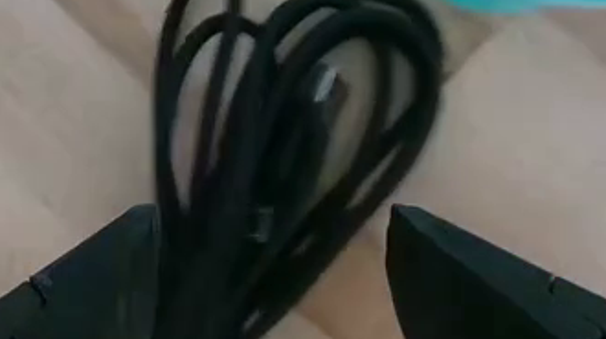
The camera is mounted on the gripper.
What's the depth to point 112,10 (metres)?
0.132 m

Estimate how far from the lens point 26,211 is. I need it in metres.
0.134 m

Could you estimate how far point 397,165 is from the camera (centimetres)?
13.0 cm

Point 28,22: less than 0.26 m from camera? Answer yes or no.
yes

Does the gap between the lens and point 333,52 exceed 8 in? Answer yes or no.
no

